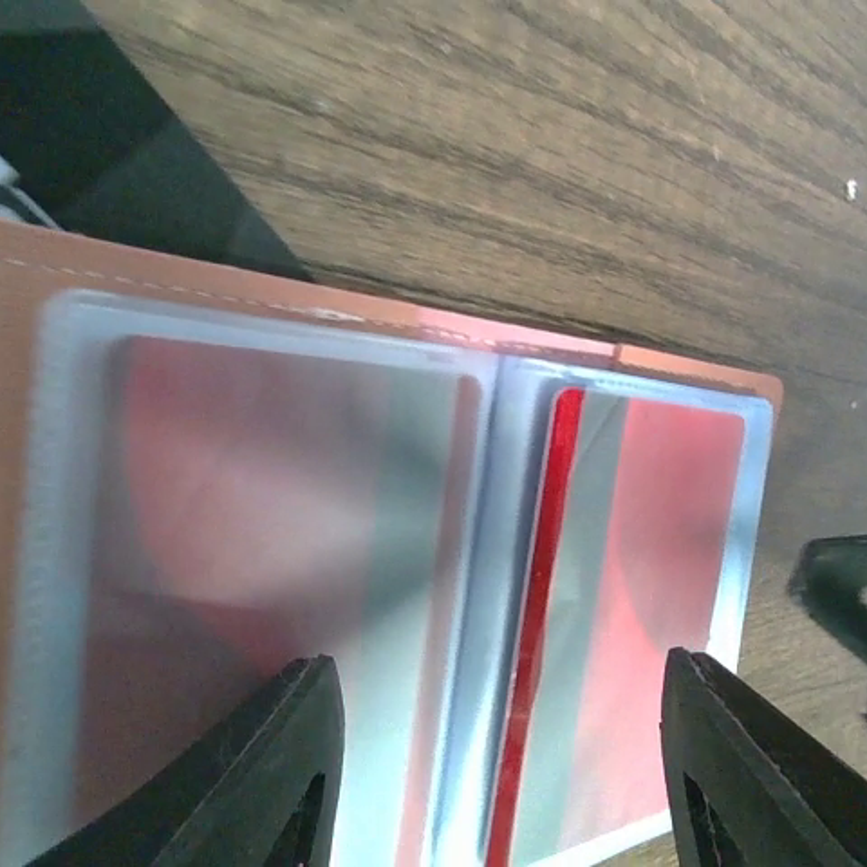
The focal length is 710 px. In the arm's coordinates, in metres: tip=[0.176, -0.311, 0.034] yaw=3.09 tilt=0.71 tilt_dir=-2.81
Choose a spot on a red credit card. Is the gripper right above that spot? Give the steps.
Red credit card: pixel (636, 596)
Where the gripper would land: (429, 648)
Offset right in the picture ≈ 0.044 m
Offset up in the picture ≈ -0.003 m
Picture right, in the arm's axes = (cos(yaw), sin(yaw)) = (cos(3.09), sin(3.09)) = (-0.999, 0.052)
Picture up, in the arm's axes = (-sin(yaw), cos(yaw)) = (-0.052, -0.999)
Move = offset right × picture right + offset up × picture up = 0.044 × (-0.999, 0.052) + (-0.003) × (-0.052, -0.999) = (-0.044, 0.005) m
Goal = tip + move = (0.176, -0.311) + (-0.044, 0.005) = (0.132, -0.306) m
Distance to move = √((-0.044)² + 0.005²) = 0.044 m
Lined up (within 0.02 m)? 0.044 ≥ 0.02, so no
